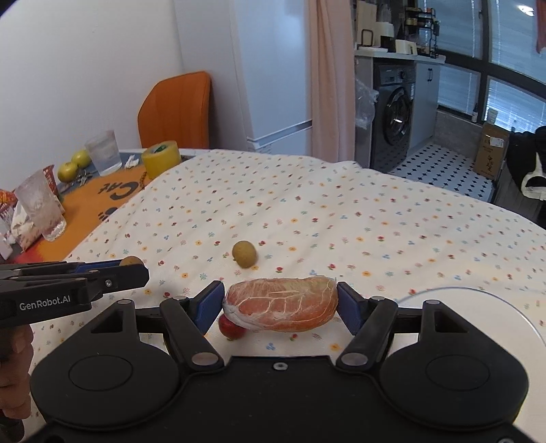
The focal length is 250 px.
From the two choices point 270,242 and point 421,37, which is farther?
point 421,37

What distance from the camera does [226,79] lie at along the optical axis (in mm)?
844

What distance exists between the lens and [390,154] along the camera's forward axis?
1.675 m

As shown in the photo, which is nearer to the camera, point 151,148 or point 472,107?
point 151,148

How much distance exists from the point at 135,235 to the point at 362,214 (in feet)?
1.000

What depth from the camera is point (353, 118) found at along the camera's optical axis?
3.711 ft

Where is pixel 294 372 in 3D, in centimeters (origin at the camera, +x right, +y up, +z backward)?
(0.3, -3.5, -5.3)

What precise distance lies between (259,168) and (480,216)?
1.215ft

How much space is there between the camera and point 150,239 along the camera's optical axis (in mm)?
314

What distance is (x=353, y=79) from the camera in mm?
999

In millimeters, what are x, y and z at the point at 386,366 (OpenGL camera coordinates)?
(25, -34, -51)

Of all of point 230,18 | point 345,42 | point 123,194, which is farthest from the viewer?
point 345,42

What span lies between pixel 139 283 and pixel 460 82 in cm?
279.1

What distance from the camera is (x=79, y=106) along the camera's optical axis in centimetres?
79.2

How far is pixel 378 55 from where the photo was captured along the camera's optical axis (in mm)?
1124

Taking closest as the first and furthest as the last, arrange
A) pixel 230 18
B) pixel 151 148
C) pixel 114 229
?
pixel 114 229 < pixel 151 148 < pixel 230 18

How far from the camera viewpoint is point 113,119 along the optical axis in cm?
94.9

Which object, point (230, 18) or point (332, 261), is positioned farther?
point (230, 18)

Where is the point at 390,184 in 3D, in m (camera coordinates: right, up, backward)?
(0.167, 0.062, -0.361)

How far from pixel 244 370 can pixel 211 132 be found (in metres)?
1.179

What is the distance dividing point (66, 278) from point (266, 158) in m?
0.400

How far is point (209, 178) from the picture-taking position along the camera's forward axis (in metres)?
0.423

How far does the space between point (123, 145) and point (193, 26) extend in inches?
26.15
